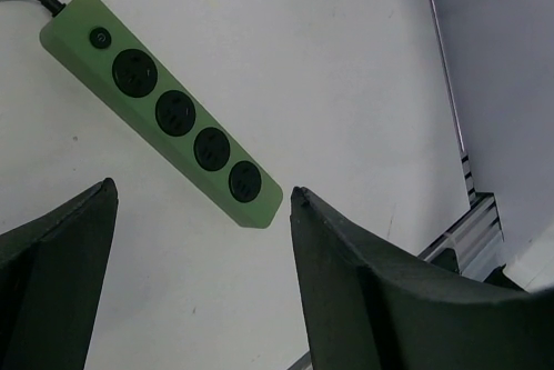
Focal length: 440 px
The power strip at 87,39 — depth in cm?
30.6 cm.
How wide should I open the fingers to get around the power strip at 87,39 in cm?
5.1 cm.
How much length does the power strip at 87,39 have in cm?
24.5 cm.
